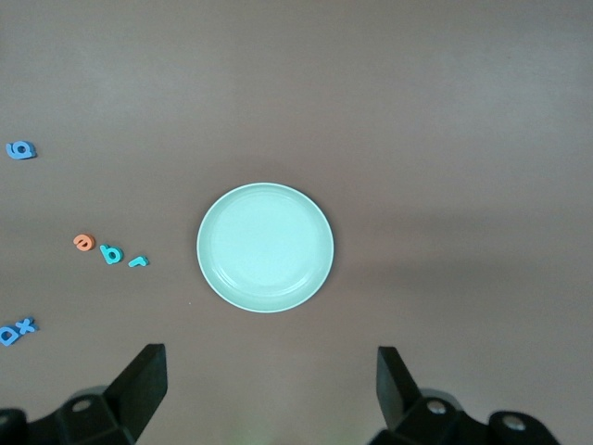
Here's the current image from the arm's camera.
How far is the surface at 543,157 from where the picture was taken?
About 0.517 m
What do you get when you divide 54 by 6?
Dividing 54 by 6 gives 9.
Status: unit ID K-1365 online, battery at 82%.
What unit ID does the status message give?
The unit ID given is K-1365.
please estimate depth for the pale green plate at 266,247
About 0.539 m
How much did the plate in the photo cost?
Can't tell from the photo.
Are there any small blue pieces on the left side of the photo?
Yes, there are.
How far away from the viewer does the surface at 280,361 sit?
About 0.590 m
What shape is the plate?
Round.
Along the viewing direction, how far away is the surface at 400,118?
About 0.502 m
